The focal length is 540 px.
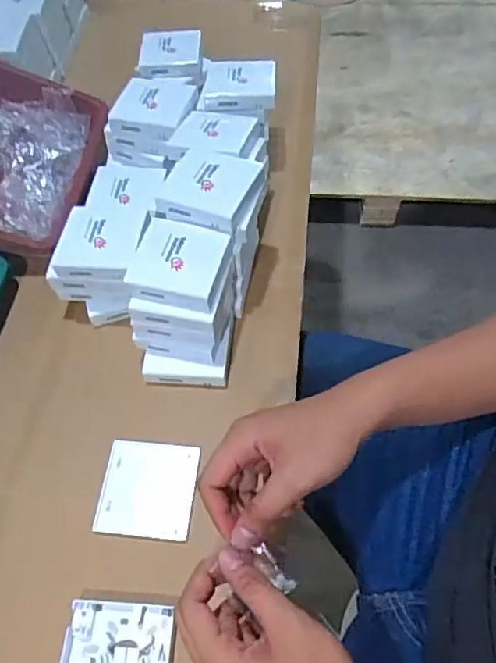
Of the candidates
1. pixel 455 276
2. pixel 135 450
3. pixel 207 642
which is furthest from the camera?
pixel 455 276

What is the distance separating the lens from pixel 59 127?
0.70 meters

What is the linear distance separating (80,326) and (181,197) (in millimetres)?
194

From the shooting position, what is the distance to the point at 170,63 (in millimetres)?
736

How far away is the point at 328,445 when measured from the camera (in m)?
0.39

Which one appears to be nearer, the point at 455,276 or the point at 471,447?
the point at 471,447

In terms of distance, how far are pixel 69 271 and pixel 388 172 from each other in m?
1.26

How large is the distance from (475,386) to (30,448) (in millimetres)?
451

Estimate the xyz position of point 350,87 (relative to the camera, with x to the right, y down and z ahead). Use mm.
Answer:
(344, -821, 1831)

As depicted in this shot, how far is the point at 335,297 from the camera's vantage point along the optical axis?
60.15 inches

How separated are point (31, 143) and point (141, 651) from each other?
58.4 centimetres

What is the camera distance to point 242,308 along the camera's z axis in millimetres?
606

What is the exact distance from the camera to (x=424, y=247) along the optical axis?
1.60 m

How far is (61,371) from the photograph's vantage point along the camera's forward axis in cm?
60.9

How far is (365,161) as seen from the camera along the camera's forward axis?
1632mm

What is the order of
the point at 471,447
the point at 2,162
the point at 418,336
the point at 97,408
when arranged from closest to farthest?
1. the point at 471,447
2. the point at 97,408
3. the point at 2,162
4. the point at 418,336

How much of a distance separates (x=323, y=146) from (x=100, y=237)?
126.0cm

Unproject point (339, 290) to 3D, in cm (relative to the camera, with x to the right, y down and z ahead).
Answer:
(25.8, -11.5, 154.3)

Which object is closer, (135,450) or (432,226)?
(135,450)

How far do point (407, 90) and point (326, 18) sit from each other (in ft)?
1.22

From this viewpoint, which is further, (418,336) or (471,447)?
(418,336)

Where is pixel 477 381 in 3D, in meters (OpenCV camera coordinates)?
(0.172, 0.037, 0.412)

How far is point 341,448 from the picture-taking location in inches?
15.28
